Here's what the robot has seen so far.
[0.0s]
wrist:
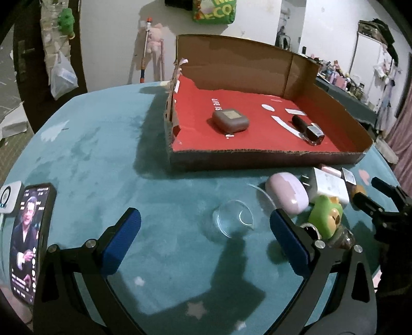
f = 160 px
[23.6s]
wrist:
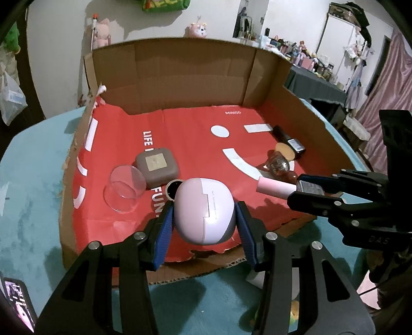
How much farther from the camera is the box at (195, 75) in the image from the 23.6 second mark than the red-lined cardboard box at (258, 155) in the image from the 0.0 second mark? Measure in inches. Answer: 3.7 in
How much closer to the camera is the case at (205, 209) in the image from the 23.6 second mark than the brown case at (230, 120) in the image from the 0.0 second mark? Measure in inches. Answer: 4.8 in
